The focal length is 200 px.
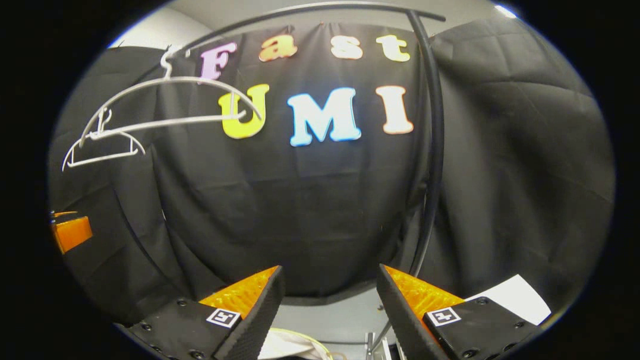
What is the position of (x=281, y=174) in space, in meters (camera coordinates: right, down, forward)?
(-0.185, -0.032, 0.918)

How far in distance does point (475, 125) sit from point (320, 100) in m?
0.742

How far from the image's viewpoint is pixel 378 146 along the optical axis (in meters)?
0.879

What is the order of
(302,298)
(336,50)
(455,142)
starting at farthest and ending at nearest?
(302,298)
(336,50)
(455,142)

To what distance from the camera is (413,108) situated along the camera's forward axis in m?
0.828

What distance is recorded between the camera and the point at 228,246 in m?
0.912

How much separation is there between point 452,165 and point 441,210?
257mm

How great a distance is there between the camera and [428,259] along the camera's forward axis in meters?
0.827

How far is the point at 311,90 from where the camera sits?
2.869 ft

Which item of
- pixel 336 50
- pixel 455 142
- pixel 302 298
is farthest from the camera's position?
pixel 302 298

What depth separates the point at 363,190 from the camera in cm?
91.3

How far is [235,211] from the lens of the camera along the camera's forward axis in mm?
902

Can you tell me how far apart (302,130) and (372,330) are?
1.312 metres

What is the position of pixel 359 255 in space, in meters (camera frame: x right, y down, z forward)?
(0.220, 0.477, 0.978)

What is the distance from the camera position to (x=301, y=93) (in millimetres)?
880

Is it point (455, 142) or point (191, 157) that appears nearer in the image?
point (455, 142)

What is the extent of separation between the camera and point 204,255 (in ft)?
2.960

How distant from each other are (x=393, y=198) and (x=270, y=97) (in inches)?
34.19

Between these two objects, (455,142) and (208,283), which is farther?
(208,283)

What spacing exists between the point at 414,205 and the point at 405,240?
261mm

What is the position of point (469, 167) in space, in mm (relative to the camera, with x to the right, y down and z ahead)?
(636, -73, 631)

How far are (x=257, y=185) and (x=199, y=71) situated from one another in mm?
964
